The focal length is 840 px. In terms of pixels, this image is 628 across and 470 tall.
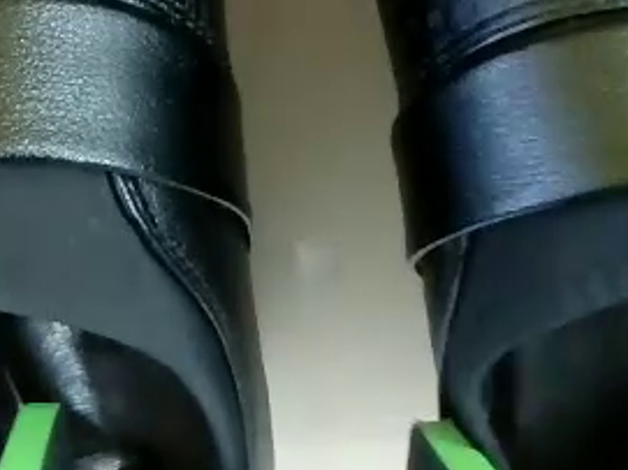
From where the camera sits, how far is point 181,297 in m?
0.11

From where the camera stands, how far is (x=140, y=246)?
10.8 centimetres

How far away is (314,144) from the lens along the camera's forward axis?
0.644ft

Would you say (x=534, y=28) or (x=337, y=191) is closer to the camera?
(x=534, y=28)

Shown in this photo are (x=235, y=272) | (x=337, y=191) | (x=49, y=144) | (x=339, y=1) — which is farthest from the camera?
(x=337, y=191)

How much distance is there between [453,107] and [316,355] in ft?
0.40

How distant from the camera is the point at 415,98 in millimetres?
127

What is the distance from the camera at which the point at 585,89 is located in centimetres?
10.8

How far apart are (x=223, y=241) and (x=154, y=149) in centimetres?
2.0

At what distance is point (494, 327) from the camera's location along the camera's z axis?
0.12 metres

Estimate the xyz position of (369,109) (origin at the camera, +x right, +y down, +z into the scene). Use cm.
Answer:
(1.3, -2.9, 19.3)

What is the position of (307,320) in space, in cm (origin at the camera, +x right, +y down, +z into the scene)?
(-0.2, 2.3, 22.2)

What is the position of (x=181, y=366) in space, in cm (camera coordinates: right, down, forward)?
(-1.8, 1.8, 11.5)

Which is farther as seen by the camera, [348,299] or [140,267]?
[348,299]

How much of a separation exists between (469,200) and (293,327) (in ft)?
0.37

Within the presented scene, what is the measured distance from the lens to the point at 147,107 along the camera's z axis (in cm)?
10.8

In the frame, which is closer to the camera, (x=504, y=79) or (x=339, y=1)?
(x=504, y=79)

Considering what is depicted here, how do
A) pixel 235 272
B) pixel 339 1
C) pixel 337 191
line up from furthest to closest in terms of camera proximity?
pixel 337 191 > pixel 339 1 > pixel 235 272

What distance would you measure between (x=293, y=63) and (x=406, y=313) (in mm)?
75

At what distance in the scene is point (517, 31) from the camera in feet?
0.37

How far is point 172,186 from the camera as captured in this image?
111mm

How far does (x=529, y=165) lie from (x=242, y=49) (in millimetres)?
91

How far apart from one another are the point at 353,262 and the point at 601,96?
0.11 meters
